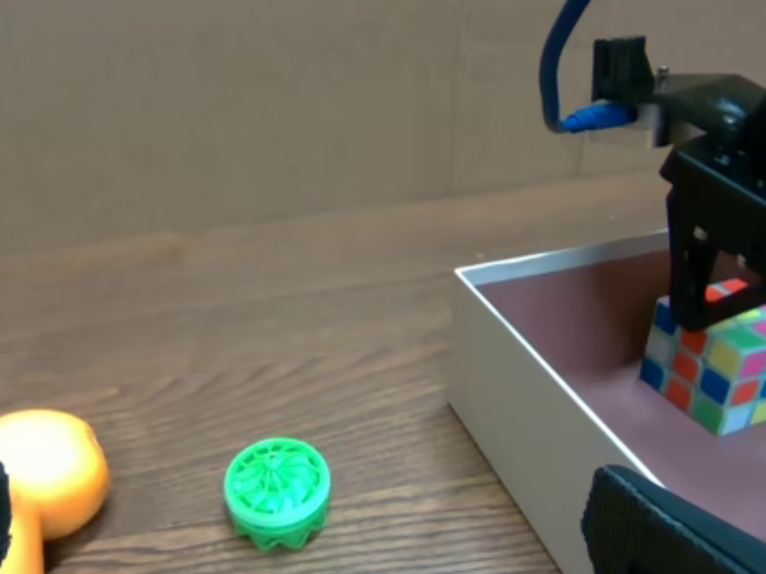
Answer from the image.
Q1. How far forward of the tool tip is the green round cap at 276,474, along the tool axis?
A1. 14.2 centimetres.

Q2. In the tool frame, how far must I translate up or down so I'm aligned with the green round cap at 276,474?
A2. Down 13.9 centimetres.

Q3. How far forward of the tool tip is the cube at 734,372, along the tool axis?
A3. 17.2 centimetres.

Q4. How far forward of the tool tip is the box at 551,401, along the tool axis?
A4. 12.1 centimetres.

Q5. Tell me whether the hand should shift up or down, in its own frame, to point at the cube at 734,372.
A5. Down.

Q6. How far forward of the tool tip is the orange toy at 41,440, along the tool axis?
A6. 13.9 centimetres.

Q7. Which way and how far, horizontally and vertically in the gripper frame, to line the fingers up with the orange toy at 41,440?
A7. Left 12.0 centimetres / down 11.6 centimetres.

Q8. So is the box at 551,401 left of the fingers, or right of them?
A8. Right.

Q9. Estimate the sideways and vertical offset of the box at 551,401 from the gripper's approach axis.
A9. Right 10.1 centimetres / down 7.9 centimetres.

